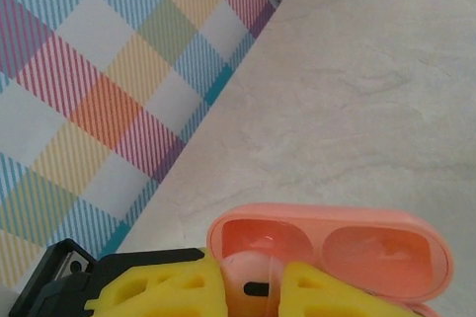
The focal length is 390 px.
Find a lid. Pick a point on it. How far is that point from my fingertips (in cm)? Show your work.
Where the fingertips would meet: pixel (253, 285), depth ≈ 9.3 cm
Lid: pixel (388, 254), depth ≈ 9.3 cm
Ahead = object depth − fingertip depth = 9.3 − 9.3 = 0.0 cm
Right of the fingertips ≈ 3.3 cm
Down from the fingertips ≈ -0.7 cm
Total distance = √(ahead² + right² + down²) = √(0.0² + 3.3² + (-0.7)²) = 3.4 cm
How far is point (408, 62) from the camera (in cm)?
46.8
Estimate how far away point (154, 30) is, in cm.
64.1
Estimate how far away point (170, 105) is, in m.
0.68
